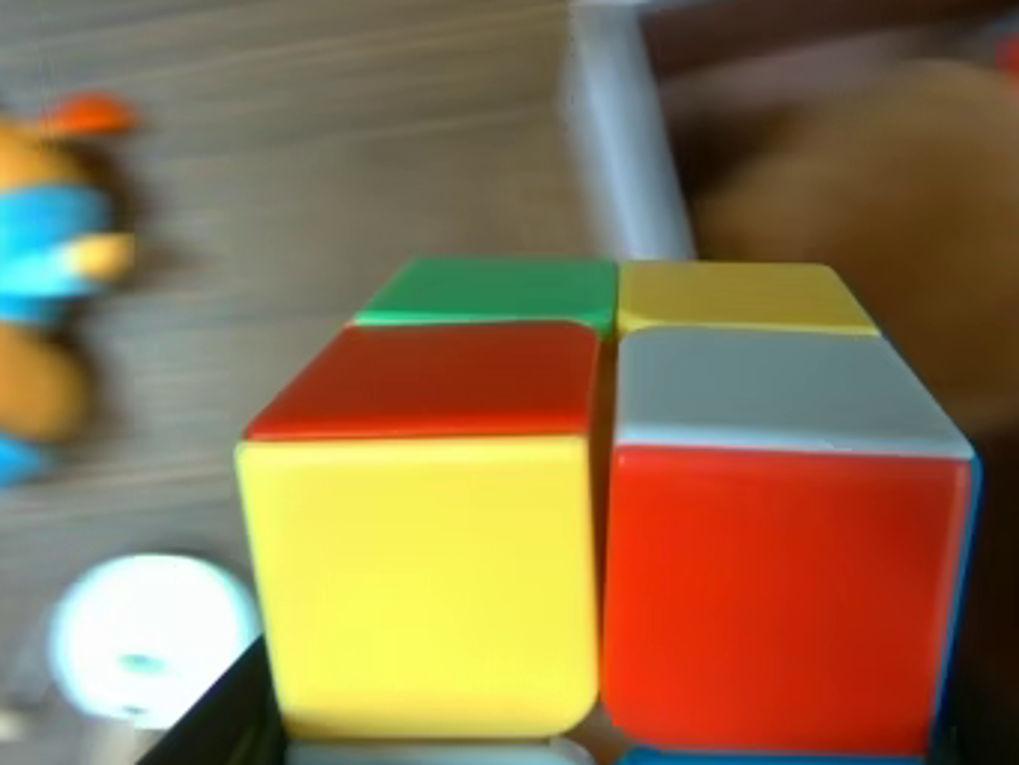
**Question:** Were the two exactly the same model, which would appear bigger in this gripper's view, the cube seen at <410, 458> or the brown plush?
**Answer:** the cube

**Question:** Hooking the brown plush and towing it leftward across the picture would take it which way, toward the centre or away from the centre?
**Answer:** toward the centre

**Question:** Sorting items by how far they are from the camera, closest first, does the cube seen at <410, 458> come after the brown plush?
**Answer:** no

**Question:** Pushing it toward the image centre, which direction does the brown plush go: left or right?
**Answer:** left

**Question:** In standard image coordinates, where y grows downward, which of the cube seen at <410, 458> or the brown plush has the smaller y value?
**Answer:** the brown plush

